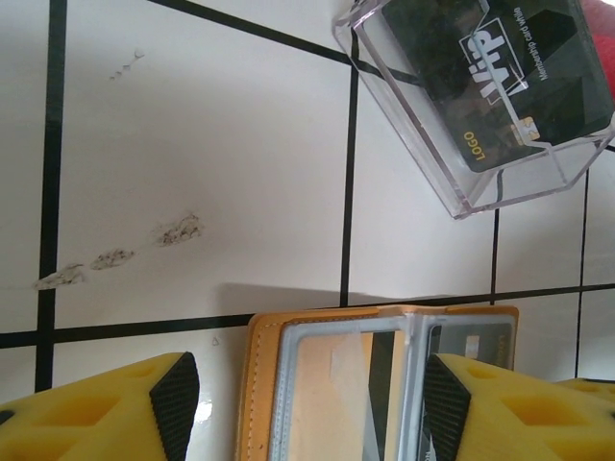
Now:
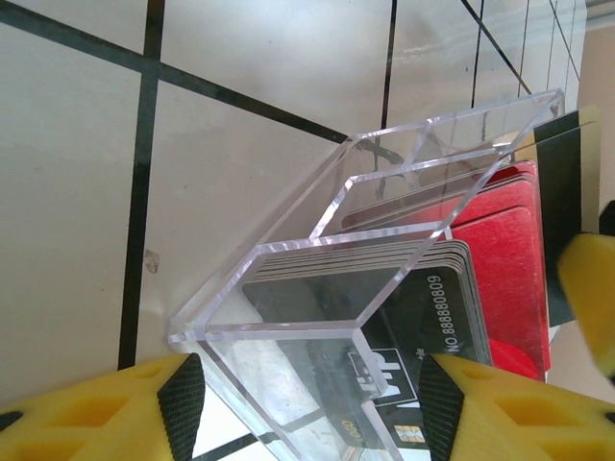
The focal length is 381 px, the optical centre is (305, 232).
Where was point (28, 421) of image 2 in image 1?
on the gripper
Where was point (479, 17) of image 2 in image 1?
out of view
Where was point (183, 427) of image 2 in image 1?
on the gripper
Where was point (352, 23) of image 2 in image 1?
out of view
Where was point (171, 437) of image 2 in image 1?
on the gripper
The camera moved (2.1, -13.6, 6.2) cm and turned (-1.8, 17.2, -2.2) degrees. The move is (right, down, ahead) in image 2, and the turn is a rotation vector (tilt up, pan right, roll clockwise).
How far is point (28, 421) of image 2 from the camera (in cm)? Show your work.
Same point in image 1: it moves with the camera, so can't triangulate
Depth ~ 6.1 cm
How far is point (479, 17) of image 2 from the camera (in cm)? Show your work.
Same point in image 1: out of view, so can't triangulate
Depth ~ 22.9 cm
